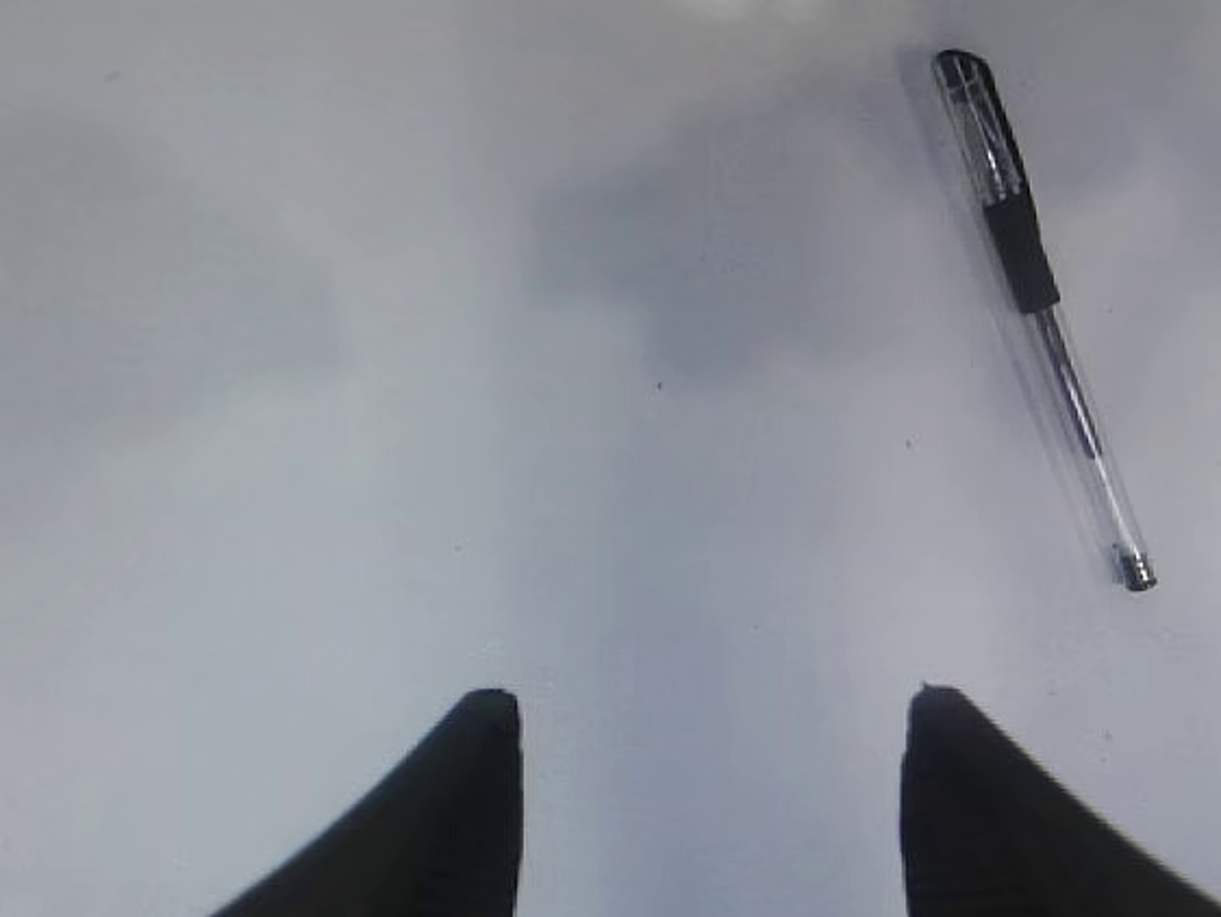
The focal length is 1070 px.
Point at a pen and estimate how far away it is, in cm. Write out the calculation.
Pixel: (963, 74)
Edges: (955, 50), (1138, 589)
Size in the image = √((1138 − 955)² + (589 − 50)²) = 569 px
Actual size ≈ 15.0 cm
Distance from the camera = focal length × actual size / size in the image = 1070 × 15.0 / 569 = 28.2 cm
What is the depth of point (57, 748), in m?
0.238
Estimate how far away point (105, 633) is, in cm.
23.7
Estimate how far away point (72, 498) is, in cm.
23.3
